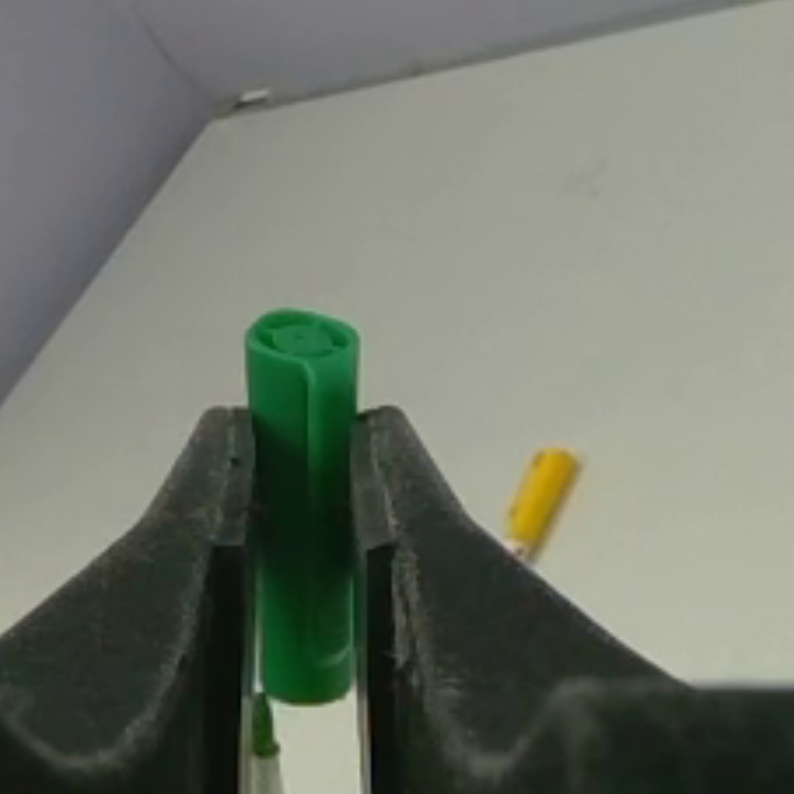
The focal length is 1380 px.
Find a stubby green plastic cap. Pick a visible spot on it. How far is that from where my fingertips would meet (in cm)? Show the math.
Where the fingertips would meet: pixel (307, 437), depth ≈ 15.0 cm
Stubby green plastic cap: pixel (299, 351), depth ≈ 13.9 cm
Ahead = object depth - fingertip depth = 13.9 - 15.0 = -1.1 cm
Right of the fingertips ≈ -0.1 cm
Down from the fingertips ≈ -1.0 cm
Straight-line distance = √(ahead² + right² + down²) = √((-1.1)² + (-0.1)² + (-1.0)²) = 1.5 cm
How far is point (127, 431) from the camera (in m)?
0.736
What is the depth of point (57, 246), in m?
0.921
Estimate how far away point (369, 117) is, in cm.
83.6
